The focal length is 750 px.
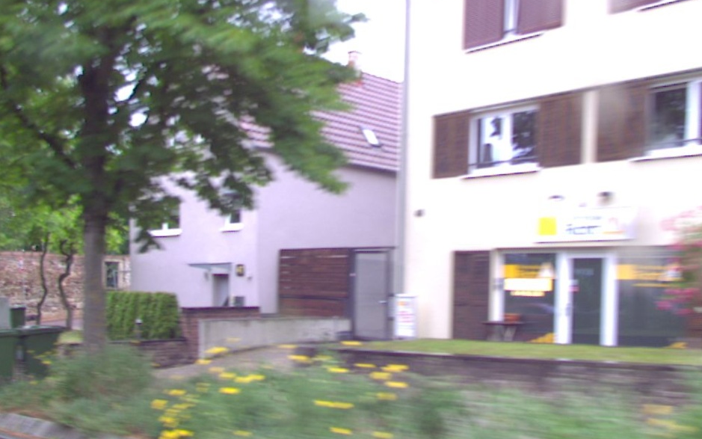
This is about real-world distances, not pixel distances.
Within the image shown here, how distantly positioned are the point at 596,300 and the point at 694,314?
2.02 meters

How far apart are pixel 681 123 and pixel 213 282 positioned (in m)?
13.4

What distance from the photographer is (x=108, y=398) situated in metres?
8.50

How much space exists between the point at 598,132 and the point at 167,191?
782cm

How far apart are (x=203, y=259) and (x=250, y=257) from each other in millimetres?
2352

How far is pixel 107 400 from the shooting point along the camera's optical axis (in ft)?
27.4

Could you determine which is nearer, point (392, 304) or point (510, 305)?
point (510, 305)

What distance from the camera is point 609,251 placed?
45.1 feet

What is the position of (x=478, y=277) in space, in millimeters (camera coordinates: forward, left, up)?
(15475, -2658, -1193)

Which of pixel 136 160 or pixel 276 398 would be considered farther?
pixel 136 160

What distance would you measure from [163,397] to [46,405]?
1.70m

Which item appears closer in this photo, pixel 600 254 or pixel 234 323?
pixel 600 254

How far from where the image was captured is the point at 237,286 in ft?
69.7

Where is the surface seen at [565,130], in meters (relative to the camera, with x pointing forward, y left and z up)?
(14.39, -4.10, 1.62)

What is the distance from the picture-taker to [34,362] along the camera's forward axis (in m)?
11.3

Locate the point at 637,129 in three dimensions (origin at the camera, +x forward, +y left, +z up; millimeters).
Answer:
(13377, -5092, 1546)

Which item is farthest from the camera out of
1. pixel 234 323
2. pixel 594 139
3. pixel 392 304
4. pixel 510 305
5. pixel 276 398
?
pixel 392 304

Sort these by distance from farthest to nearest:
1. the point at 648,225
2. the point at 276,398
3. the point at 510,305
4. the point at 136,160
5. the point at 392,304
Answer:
the point at 392,304 → the point at 510,305 → the point at 648,225 → the point at 136,160 → the point at 276,398

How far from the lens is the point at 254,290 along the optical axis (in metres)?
20.7

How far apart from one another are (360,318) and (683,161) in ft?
29.2

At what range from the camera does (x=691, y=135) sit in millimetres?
12923

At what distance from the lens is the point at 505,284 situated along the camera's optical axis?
1545 cm

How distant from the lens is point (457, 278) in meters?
15.9
